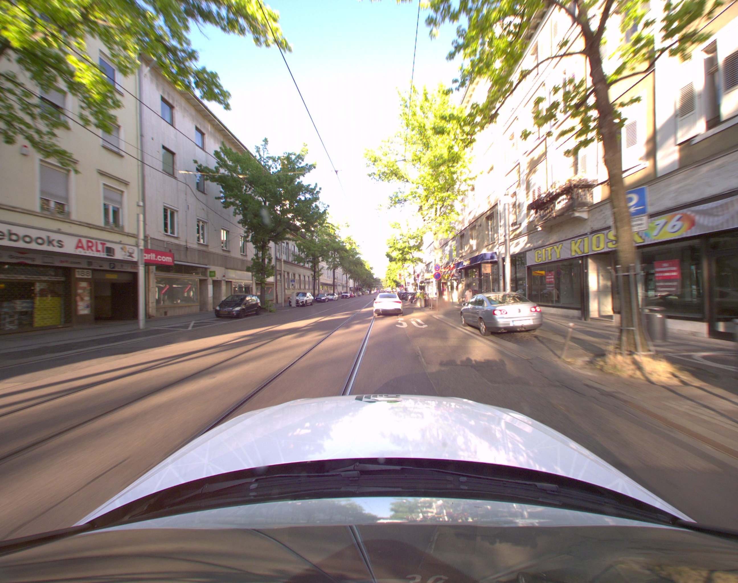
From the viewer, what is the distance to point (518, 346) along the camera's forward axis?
24.5ft

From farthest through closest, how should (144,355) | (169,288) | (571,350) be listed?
(169,288)
(144,355)
(571,350)

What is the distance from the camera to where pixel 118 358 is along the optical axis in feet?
24.2

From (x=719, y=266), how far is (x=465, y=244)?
705 inches

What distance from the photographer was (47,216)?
12217 mm

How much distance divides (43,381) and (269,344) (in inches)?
181

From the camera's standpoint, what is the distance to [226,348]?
27.2ft

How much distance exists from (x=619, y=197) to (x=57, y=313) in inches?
841

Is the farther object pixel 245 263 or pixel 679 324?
pixel 245 263

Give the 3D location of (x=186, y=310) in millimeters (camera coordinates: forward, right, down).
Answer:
(20322, -13802, 1476)

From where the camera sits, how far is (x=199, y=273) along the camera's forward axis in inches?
898

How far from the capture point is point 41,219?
38.5 feet

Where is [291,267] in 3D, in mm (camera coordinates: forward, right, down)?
(43794, -13081, -3449)

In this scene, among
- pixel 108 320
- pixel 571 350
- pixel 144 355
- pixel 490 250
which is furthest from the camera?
pixel 490 250

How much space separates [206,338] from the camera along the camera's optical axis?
409 inches

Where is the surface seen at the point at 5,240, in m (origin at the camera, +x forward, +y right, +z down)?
(9.26, -12.37, -1.65)

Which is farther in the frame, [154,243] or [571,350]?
[154,243]

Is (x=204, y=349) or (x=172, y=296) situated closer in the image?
(x=204, y=349)

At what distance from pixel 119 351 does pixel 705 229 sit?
16.7 meters

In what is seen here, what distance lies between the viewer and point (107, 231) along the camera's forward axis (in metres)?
14.8

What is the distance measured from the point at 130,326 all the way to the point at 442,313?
59.1 feet

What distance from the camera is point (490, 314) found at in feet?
29.7

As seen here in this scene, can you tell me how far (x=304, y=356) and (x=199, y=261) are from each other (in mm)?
19667
